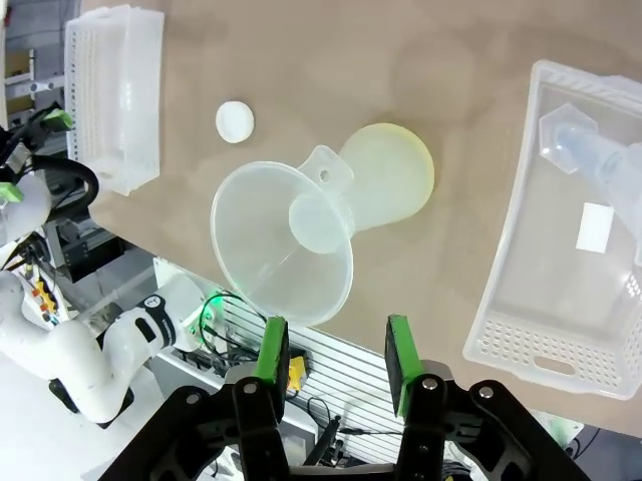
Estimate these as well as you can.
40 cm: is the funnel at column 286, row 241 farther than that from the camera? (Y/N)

N

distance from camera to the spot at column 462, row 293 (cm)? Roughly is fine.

It's 39 cm away.

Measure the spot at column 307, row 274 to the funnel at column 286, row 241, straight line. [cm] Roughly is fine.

Estimated: 3 cm.

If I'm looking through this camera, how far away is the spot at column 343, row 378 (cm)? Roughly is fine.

Close to 74 cm.

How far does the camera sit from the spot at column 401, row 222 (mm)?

Its depth is about 397 mm.

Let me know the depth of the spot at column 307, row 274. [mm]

It's roughly 239 mm from the lens.

